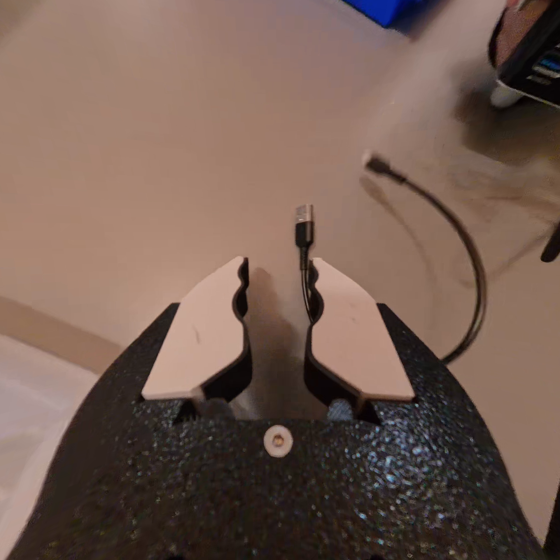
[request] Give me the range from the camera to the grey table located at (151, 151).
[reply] about 17.9 cm
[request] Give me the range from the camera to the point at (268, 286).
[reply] about 16.5 cm
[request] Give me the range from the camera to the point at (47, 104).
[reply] about 18.2 cm
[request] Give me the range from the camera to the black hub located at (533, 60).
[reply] about 12.8 cm
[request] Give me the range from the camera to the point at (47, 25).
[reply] about 19.5 cm
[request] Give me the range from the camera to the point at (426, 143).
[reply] about 19.2 cm
